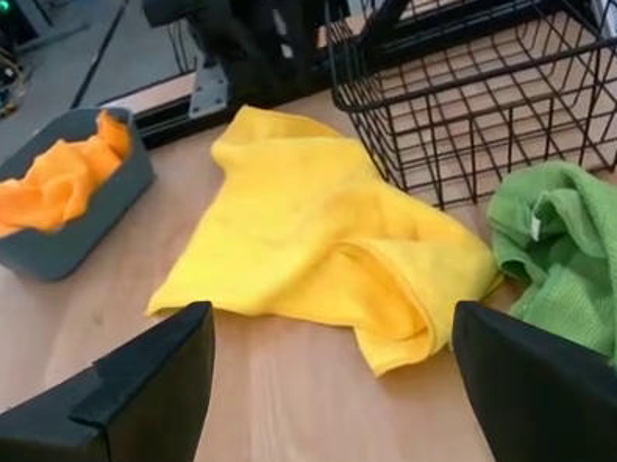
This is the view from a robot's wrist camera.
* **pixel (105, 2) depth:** 181.9 inches
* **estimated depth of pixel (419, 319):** 13.0 inches
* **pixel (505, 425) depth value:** 3.4 inches
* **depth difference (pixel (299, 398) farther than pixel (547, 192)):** 1.9 inches
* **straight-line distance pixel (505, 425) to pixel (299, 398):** 10.6 inches
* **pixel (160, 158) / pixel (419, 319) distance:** 16.4 inches
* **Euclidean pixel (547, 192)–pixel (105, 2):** 205.0 inches
